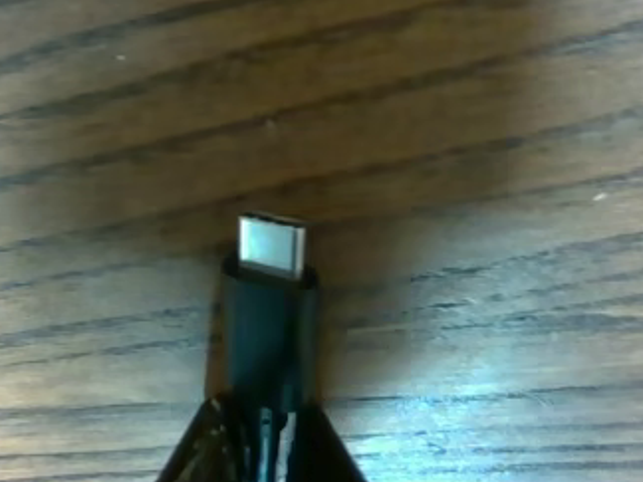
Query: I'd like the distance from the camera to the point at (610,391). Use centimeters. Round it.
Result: Roughly 9 centimeters
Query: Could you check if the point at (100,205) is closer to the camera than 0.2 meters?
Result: Yes
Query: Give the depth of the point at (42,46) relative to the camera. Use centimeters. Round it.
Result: Roughly 7 centimeters
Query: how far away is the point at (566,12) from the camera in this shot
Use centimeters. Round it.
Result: Roughly 7 centimeters
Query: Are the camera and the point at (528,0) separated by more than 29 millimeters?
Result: Yes
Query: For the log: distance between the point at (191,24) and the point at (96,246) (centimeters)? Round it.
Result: Roughly 3 centimeters
